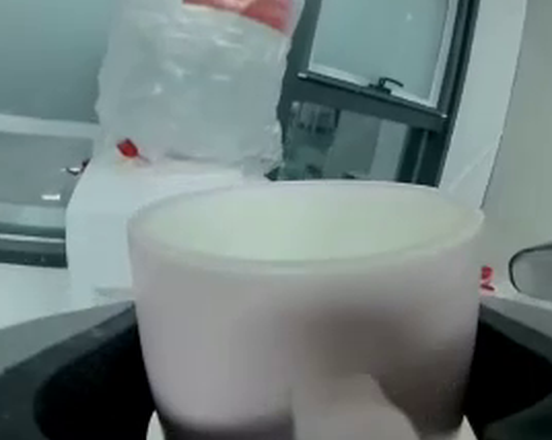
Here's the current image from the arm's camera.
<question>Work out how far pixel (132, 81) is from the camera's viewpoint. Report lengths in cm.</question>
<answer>32.0 centimeters</answer>
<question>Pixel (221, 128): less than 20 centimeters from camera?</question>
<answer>no</answer>
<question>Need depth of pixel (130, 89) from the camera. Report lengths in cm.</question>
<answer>32.5 centimeters</answer>
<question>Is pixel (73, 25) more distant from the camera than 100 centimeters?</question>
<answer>no</answer>
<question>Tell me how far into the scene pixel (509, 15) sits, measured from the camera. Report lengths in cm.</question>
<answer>93.8 centimeters</answer>
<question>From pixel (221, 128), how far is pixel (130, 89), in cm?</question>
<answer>12.1 centimeters</answer>
